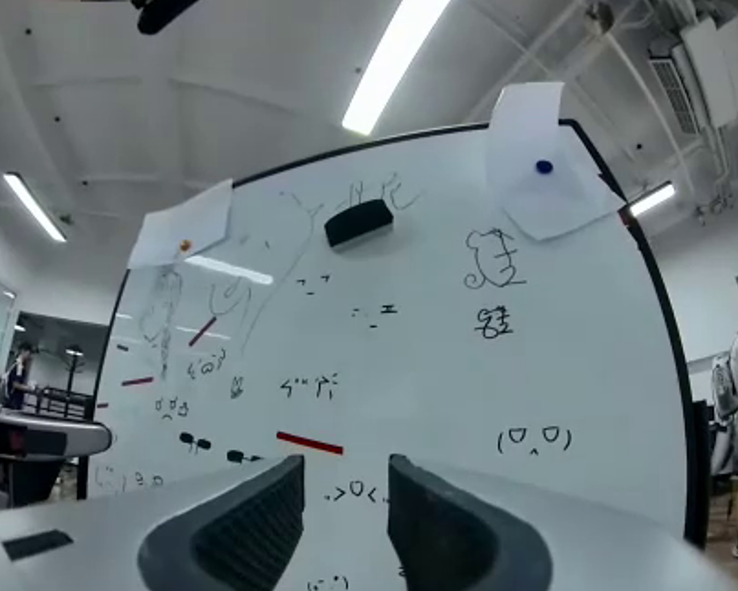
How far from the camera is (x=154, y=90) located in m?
1.808

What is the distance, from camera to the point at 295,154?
267.8 cm

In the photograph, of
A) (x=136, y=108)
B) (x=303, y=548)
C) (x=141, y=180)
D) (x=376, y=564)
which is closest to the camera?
(x=376, y=564)

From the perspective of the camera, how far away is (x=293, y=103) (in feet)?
7.197

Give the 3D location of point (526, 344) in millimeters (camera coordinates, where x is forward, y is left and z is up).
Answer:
(332, -205, -61)

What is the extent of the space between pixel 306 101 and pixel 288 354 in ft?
8.488

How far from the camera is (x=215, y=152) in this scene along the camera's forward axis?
2.548 m

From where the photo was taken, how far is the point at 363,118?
1522mm

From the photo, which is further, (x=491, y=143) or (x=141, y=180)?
(x=141, y=180)

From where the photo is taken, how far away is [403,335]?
37.8cm

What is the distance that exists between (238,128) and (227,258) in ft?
8.540

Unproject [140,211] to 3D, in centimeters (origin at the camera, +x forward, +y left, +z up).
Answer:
(308.5, 315.5, 124.6)

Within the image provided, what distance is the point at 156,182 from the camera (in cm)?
272.3

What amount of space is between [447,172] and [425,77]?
2055 mm

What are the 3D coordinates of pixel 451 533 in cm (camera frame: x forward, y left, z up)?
(5.8, -2.4, -6.4)

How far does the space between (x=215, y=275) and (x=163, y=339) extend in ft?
0.593

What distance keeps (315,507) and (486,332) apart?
328 mm

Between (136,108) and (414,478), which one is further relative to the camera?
(136,108)

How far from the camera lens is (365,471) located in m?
0.311

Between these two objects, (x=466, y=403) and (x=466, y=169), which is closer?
(x=466, y=403)

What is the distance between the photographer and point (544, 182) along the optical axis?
0.428 metres

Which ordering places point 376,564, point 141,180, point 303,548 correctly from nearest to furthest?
point 376,564, point 303,548, point 141,180

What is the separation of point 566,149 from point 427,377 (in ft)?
1.664
